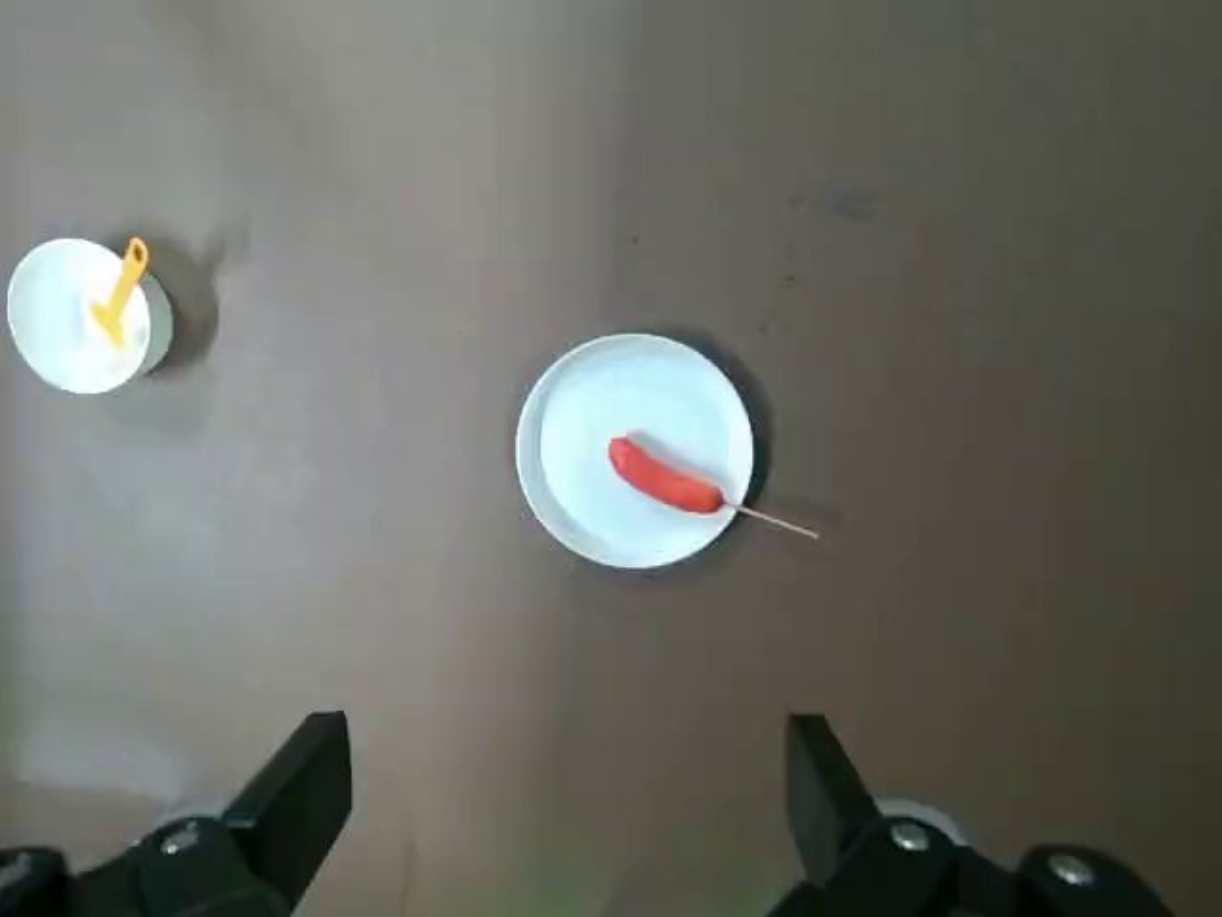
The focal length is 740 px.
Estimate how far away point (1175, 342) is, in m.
0.539
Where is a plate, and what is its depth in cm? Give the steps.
Position in the image: (652, 390)
Opposite edges: (516, 451), (751, 451)
Size in pixels = 751 - 516 = 235 px
Physical size ≈ 18.4 cm
Depth = focal length * physical size / size in pixels = 740 * 18.4 / 235 = 57.9 cm
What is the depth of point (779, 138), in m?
0.542
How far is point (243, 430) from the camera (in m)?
0.622
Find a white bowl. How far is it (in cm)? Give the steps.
Position in the image: (69, 276)
Opposite edges: (48, 382), (120, 259)
Size in pixels = sqrt((120 - 48)^2 + (382 - 259)^2) = 143 px
Physical size ≈ 11.8 cm
Depth = focal length * physical size / size in pixels = 740 * 11.8 / 143 = 61.1 cm
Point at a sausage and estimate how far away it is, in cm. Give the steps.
Position in the image: (652, 476)
Opposite edges: (607, 449), (716, 510)
Size in pixels = sqrt((716 - 607)^2 + (510 - 449)^2) = 125 px
Physical size ≈ 9.6 cm
Depth = focal length * physical size / size in pixels = 740 * 9.6 / 125 = 56.8 cm
